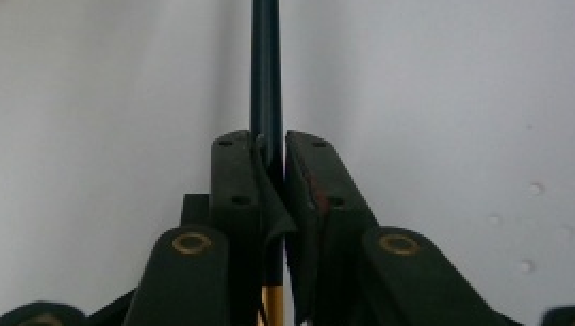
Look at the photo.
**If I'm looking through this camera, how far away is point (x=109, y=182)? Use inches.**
Approx. 5.8 inches.

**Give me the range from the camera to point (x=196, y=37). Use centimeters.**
Approx. 15.0 centimeters.

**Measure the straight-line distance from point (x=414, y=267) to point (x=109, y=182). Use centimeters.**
Approx. 11.2 centimeters.

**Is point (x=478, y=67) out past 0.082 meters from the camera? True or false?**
True.

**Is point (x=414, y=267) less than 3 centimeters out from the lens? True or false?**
False.

